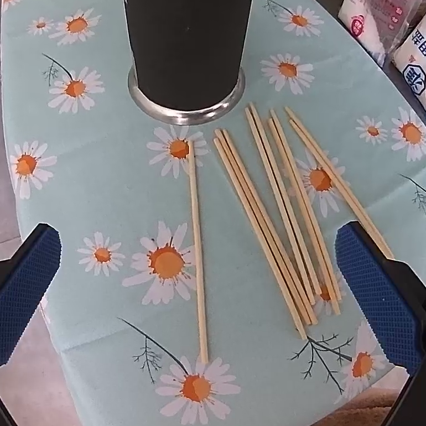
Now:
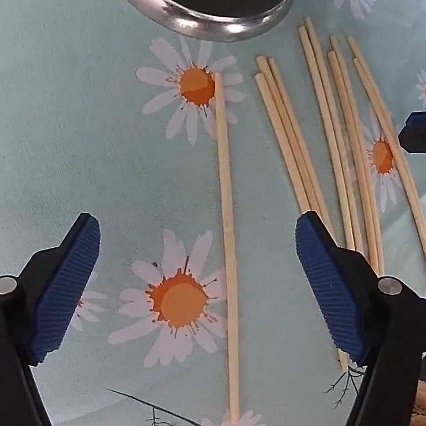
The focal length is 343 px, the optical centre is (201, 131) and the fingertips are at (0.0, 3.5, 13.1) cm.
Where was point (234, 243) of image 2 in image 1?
[199, 231]
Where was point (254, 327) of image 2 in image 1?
[216, 286]
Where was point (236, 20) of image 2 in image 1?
[199, 112]
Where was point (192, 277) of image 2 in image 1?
[174, 249]
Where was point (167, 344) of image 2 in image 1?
[157, 290]
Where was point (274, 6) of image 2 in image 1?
[222, 100]
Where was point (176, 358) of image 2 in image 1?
[163, 300]
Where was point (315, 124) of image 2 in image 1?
[256, 163]
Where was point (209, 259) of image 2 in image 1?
[185, 239]
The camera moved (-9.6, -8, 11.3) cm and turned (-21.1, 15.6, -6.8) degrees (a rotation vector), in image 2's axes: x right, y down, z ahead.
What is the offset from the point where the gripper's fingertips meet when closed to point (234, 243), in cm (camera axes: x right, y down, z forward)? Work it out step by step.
Match in image 1: (199, 231)
Lens distortion: small
Corrected for the turn = (199, 231) rotated by (21.1, -15.6, 6.8) degrees = (100, 96)
Disparity in y = 96 - 243 = -147 px
Pixels from centre = 96 - 131 = -35 px
Depth = (focal length × move down - pixels from centre × move ahead) / disparity = (343 × (-8) - (-35) × 11.3) / (-147) = (-2744 - (-395.5)) / (-147) = -2348.5 / (-147) = 16.0 cm
Right of the camera ≈ 1.6 cm
Down from the camera ≈ 5.5 cm
Offset = (right, down, depth) - fingertips = (1.6, 5.5, 16.0) - (0.0, 3.5, 13.1) = (1.6, 2.0, 2.9) cm
If I closed now, would that point be between the fingertips? no
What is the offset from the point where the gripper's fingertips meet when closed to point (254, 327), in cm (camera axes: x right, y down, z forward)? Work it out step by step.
Match in image 1: (216, 286)
Lens distortion: noticeable, but triangulation still works here
Corrected for the turn = (216, 286) rotated by (21.1, -15.6, 6.8) degrees = (113, 147)
Disparity in y = 147 - 327 = -180 px
Pixels from centre = 147 - 131 = 16 px
Depth = (focal length × move down - pixels from centre × move ahead) / disparity = (343 × (-8) - 16 × 11.3) / (-180) = (-2744 - 180.8) / (-180) = -2924.8 / (-180) = 16.2 cm
Right of the camera ≈ 2.8 cm
Down from the camera ≈ 10.6 cm
Offset = (right, down, depth) - fingertips = (2.8, 10.6, 16.2) - (0.0, 3.5, 13.1) = (2.8, 7.1, 3.1) cm
If I closed now, would that point be between the fingertips? no
